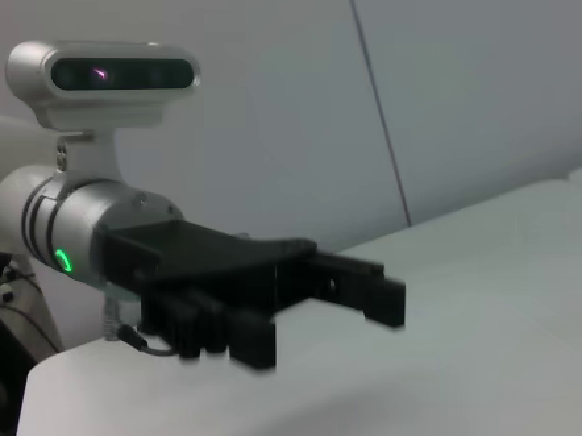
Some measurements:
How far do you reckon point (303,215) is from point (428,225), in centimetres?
13.9 cm
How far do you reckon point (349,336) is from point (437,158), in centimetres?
31.7 cm
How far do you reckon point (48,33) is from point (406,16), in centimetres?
36.9 cm
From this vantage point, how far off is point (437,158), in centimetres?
90.5 cm
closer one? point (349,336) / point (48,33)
point (349,336)
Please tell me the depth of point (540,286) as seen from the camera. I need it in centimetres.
64.1 cm
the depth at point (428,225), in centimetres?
86.2 cm
